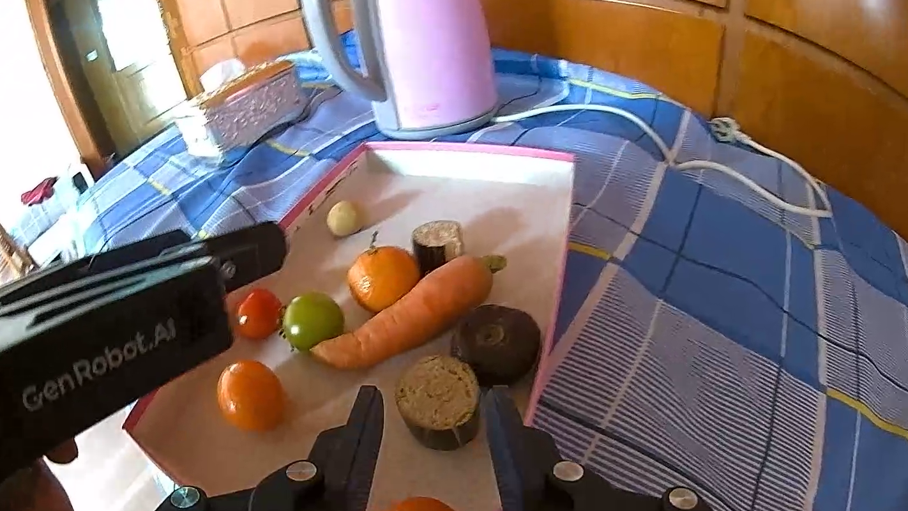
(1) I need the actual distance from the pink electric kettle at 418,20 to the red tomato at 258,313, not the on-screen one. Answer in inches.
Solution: 11.5 inches
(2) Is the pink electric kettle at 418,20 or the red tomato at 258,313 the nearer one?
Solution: the red tomato
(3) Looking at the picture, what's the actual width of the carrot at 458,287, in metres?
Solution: 0.024 metres
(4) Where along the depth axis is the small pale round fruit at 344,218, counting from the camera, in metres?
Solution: 0.272 metres
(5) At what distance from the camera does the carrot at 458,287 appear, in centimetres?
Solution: 19.8 centimetres
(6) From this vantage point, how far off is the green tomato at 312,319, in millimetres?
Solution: 195 millimetres
